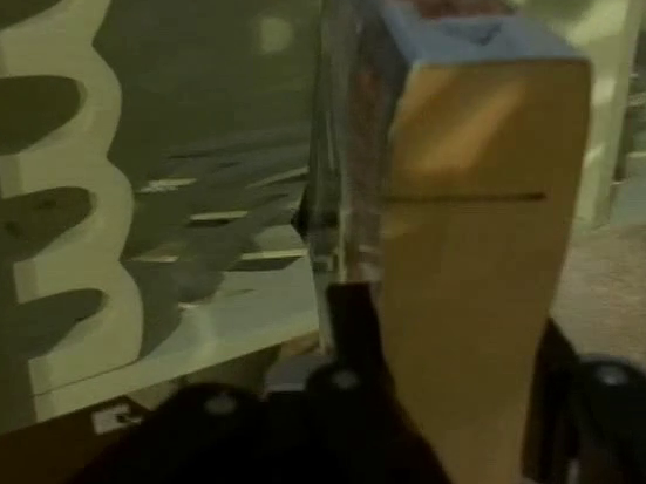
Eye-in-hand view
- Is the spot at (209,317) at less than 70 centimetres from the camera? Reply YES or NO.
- YES
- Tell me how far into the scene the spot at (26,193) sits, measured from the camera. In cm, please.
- 28.9 centimetres
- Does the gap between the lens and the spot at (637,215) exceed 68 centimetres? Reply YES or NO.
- NO
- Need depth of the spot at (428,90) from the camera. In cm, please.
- 11.8 centimetres
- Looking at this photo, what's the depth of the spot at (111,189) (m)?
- 0.303 metres
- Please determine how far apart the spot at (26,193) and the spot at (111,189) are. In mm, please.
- 30 millimetres
